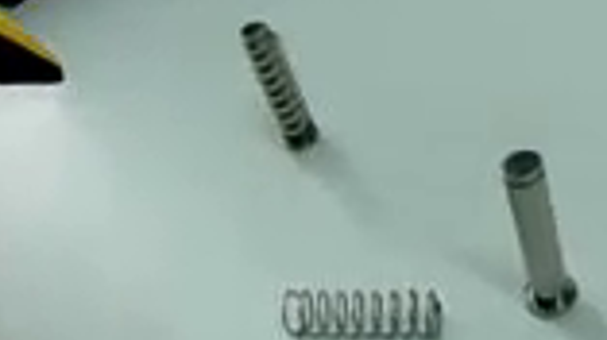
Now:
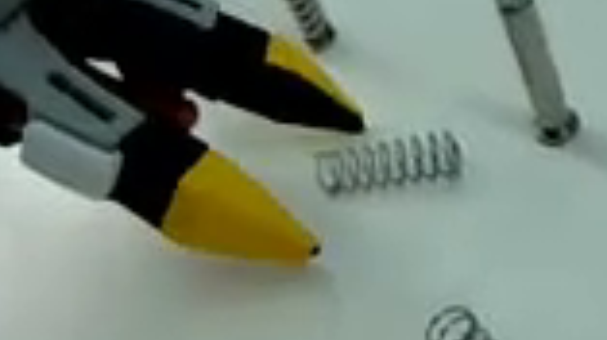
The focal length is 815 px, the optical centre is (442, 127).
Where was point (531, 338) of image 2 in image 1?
out of view
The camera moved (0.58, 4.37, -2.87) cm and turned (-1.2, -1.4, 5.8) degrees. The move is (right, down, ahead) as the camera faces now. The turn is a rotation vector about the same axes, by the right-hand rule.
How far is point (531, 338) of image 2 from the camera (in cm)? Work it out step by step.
In image 1: out of view, so can't triangulate
Estimated depth ≈ 22.0 cm
